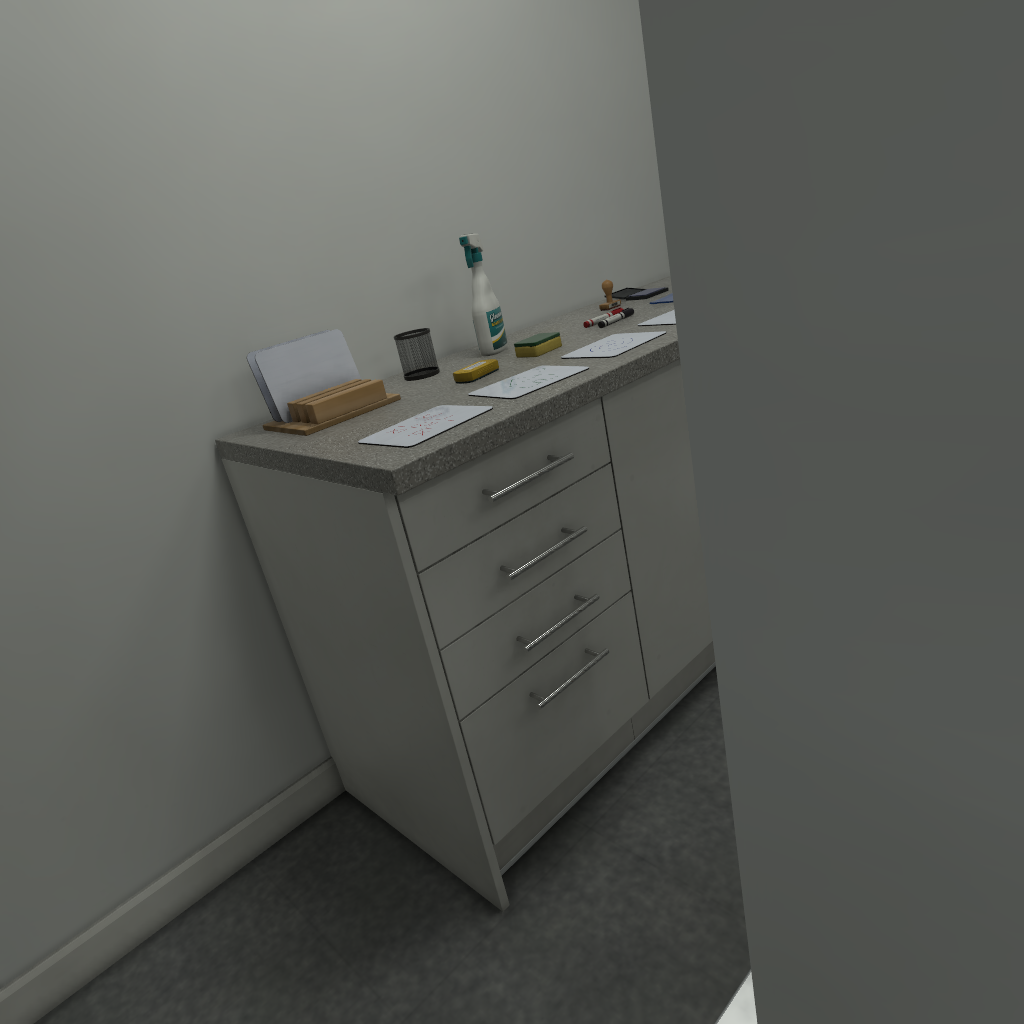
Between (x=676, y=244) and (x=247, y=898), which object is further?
(x=247, y=898)

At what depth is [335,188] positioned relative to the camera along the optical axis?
62.28 inches

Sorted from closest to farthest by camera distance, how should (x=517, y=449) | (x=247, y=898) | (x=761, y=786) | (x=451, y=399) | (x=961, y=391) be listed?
(x=961, y=391) → (x=761, y=786) → (x=517, y=449) → (x=451, y=399) → (x=247, y=898)

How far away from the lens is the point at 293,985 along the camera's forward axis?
4.424ft

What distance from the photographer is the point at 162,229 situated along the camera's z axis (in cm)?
135.9

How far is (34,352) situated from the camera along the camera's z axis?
1249 mm

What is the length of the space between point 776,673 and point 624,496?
1272 millimetres

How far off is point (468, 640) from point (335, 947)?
68.8 centimetres

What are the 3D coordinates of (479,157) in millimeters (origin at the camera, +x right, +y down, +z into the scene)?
(-81, -883, 1834)

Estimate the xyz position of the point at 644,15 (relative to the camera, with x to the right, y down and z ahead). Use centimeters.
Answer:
(3.0, -11.3, 16.8)

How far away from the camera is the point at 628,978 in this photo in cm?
123.5

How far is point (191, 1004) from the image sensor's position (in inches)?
53.34

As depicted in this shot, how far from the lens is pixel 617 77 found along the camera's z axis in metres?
2.134

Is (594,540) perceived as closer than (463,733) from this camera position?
No

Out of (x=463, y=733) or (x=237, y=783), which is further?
(x=237, y=783)

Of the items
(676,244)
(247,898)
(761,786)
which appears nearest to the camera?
(676,244)

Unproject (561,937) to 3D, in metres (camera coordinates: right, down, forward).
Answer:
(0.089, 0.768, 1.329)

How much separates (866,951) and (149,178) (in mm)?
1532

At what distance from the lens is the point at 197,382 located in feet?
4.725

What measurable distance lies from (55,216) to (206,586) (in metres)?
0.718

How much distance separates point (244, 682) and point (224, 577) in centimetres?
24.3

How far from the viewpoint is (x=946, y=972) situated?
0.716 feet

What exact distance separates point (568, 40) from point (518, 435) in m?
1.396
